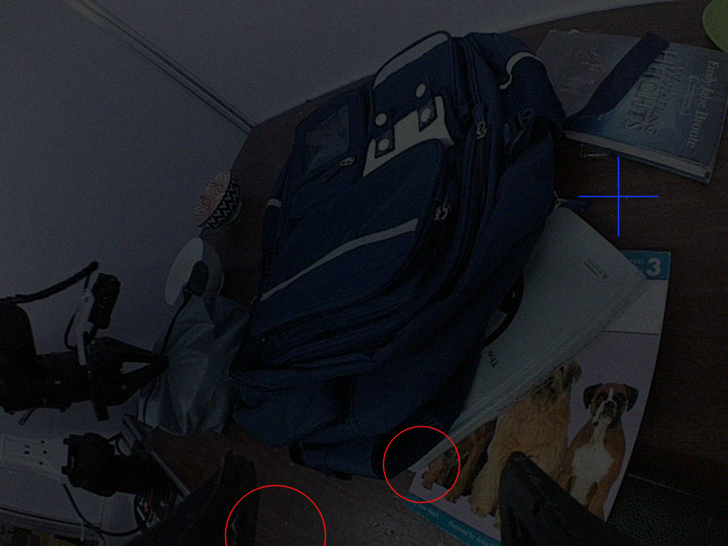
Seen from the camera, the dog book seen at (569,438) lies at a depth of 20.2 cm.
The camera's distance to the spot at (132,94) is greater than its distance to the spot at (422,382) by 44.2 cm.
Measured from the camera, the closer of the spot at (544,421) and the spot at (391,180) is the spot at (544,421).
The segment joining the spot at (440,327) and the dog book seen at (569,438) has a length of 11.1 cm.
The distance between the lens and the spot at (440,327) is 22.0 cm.
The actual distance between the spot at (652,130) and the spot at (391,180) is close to 22.7 cm.
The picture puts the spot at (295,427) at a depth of 24.8 cm.
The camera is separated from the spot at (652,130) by 24.4 cm.
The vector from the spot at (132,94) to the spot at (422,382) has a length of 82.8 cm.
